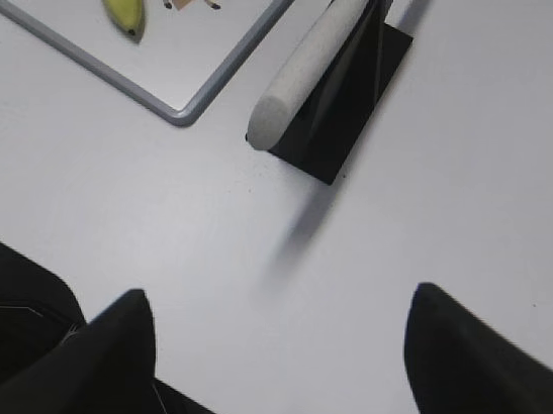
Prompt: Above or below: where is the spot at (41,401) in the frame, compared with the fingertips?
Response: below

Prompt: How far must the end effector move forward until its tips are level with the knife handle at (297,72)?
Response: 15.3 cm

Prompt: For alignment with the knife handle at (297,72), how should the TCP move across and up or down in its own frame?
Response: right: 1.0 cm, then up: 4.0 cm

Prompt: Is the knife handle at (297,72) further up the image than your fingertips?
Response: yes

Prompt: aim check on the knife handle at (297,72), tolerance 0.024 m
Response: no

